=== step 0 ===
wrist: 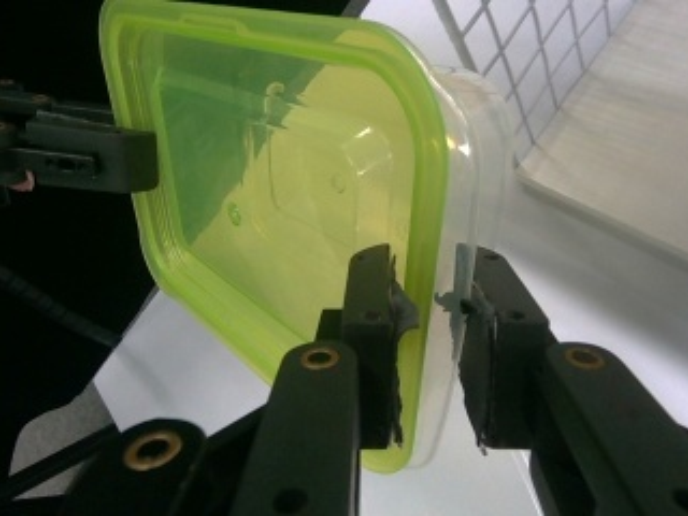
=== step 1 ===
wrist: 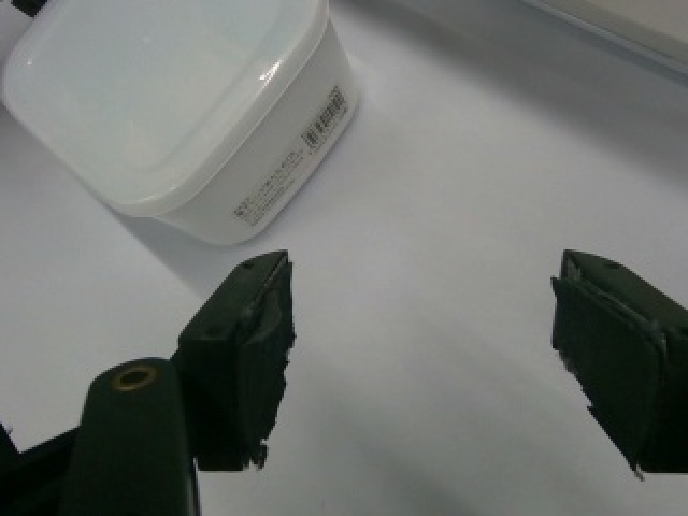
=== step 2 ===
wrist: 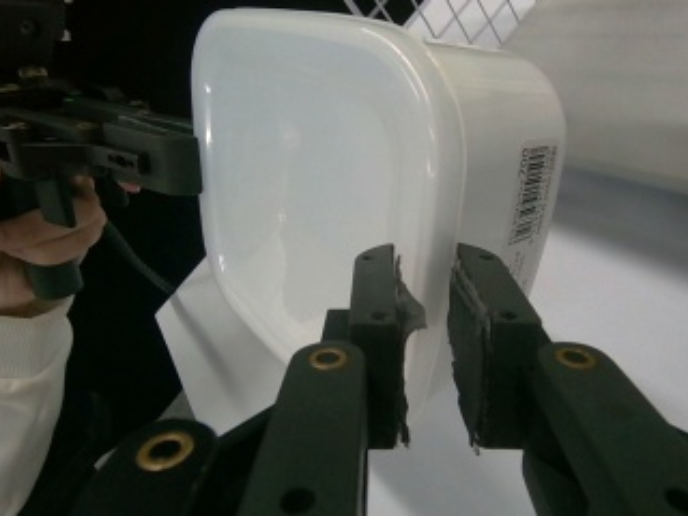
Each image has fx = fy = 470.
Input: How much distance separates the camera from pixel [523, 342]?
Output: Estimated at 0.071 m.
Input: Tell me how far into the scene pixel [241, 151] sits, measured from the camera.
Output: About 0.184 m from the camera.
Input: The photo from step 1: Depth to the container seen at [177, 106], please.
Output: 0.172 m or so.
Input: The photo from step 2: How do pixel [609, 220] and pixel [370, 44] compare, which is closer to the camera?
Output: It's pixel [370, 44].
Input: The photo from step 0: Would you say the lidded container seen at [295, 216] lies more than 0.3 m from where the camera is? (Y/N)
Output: N.
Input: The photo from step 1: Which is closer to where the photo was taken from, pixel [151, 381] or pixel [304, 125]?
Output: It's pixel [151, 381].
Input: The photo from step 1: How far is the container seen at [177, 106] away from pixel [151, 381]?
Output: Looks like 0.130 m.
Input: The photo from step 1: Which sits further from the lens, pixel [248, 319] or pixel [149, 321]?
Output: Probably pixel [149, 321].
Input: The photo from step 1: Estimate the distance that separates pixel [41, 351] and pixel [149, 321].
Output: My estimate is 0.063 m.
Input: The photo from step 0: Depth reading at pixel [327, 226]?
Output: About 0.171 m from the camera.
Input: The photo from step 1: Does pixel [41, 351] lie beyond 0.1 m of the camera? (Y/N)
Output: Y.
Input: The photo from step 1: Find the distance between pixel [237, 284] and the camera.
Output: Its depth is about 0.089 m.
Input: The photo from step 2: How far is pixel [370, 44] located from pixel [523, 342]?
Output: My estimate is 0.067 m.
